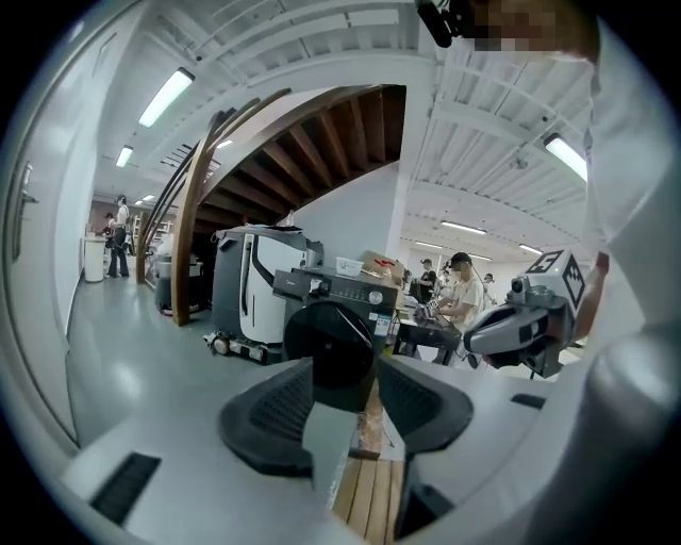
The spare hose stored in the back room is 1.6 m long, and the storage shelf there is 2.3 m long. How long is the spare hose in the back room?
1.6 m
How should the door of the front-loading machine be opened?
Pull it gently from its edge and let it swing on its hinge without forcing it.
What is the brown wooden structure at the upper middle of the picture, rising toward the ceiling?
A staircase
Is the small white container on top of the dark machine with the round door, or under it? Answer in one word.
On
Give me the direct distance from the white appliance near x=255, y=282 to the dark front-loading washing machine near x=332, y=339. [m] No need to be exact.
0.7 m
